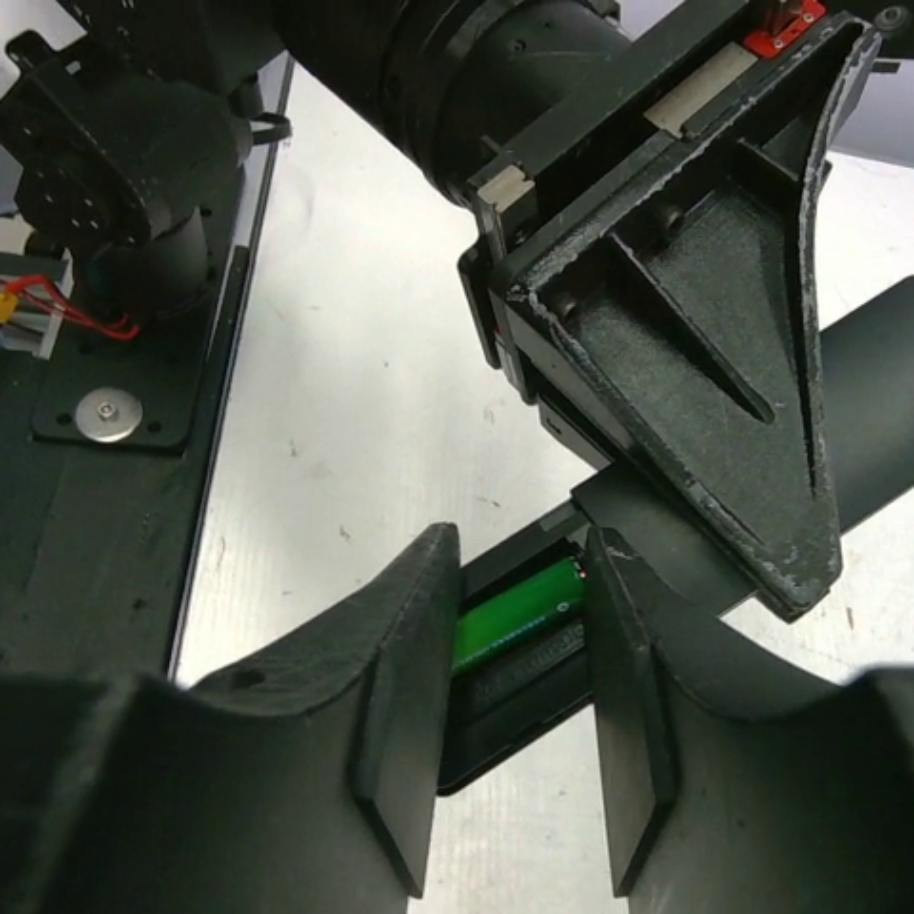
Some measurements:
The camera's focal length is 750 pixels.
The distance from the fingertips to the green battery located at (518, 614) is 1.3 centimeters.
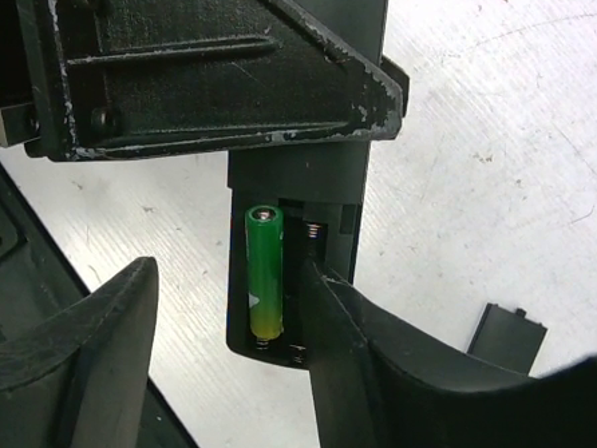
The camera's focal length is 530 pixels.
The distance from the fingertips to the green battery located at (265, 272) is 1.1 centimeters.
